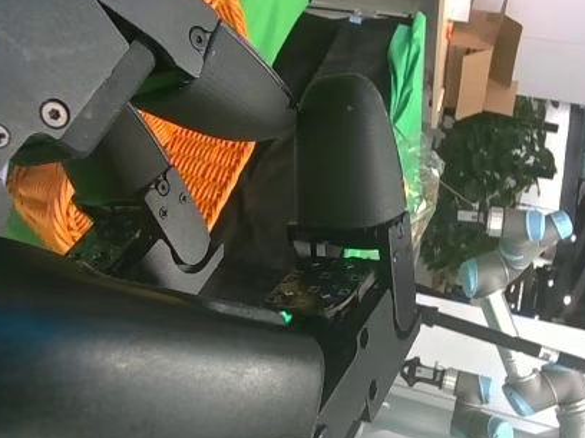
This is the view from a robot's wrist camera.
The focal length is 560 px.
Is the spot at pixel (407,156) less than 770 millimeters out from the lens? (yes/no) No
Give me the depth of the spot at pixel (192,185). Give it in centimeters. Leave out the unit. 59.0
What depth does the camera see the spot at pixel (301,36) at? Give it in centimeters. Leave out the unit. 143.4
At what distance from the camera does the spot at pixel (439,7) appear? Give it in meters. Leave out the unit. 2.169
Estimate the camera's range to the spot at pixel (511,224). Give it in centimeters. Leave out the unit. 136.7
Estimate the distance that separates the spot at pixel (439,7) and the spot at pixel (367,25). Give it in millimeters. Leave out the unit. 892
